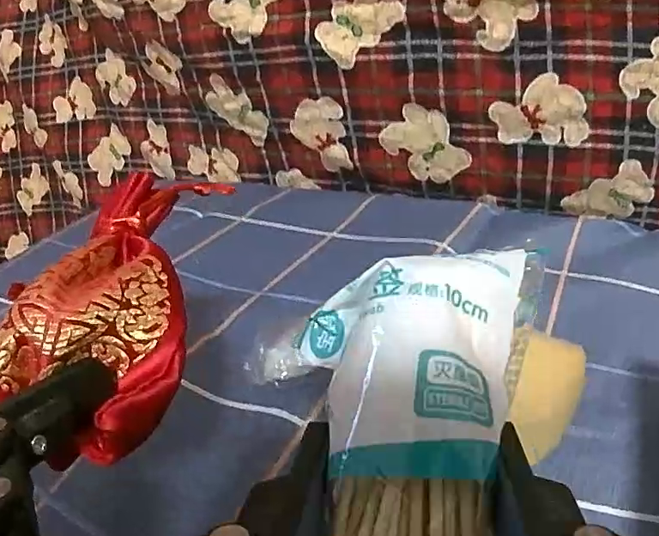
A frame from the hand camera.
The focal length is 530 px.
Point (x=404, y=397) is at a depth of 97 mm.
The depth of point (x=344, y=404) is 104 mm.
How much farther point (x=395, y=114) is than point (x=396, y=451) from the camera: 320 mm.
